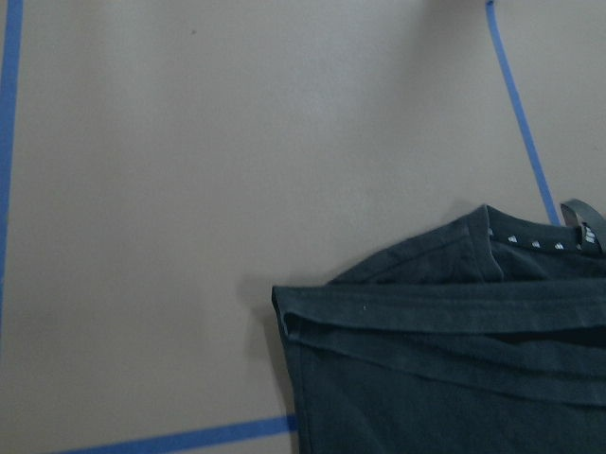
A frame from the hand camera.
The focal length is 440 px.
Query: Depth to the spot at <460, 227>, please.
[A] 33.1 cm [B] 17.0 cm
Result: [A] 33.1 cm
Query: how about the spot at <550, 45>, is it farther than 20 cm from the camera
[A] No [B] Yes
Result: [B] Yes
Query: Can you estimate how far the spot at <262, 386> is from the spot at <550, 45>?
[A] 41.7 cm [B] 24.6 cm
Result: [A] 41.7 cm
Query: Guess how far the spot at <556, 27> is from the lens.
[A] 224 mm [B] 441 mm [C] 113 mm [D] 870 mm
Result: [B] 441 mm
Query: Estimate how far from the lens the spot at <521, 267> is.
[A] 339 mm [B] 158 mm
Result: [A] 339 mm
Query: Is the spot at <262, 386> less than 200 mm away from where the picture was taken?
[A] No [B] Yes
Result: [A] No
